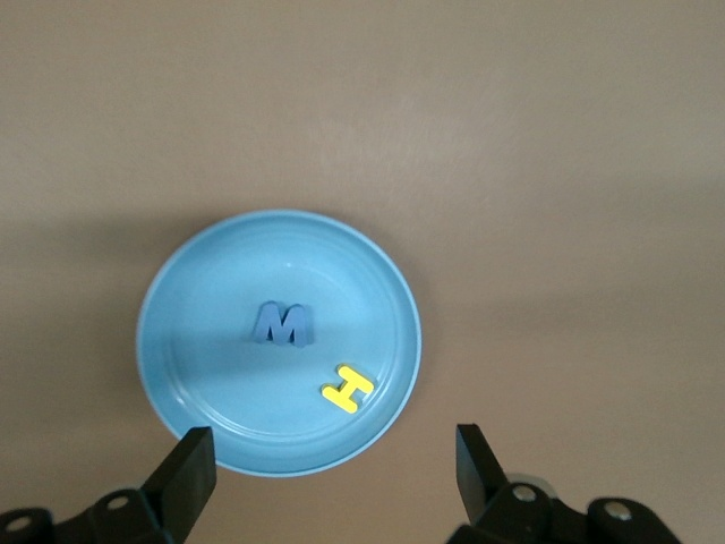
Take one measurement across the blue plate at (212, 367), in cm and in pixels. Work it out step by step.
True span ≈ 19.7 cm
Opposite edges: (164, 266), (395, 418)
Span in the image = √((395 − 164)² + (418 − 266)²) = 277 px
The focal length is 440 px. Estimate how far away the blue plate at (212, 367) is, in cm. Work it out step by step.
Distance = focal length × true span / span in the image = 440 × 19.7 / 277 = 31.3 cm
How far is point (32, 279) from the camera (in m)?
0.305
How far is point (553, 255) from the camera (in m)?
0.347
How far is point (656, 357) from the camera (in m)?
0.374
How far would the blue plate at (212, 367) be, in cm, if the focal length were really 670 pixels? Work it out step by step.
Distance = focal length × true span / span in the image = 670 × 19.7 / 277 = 47.6 cm
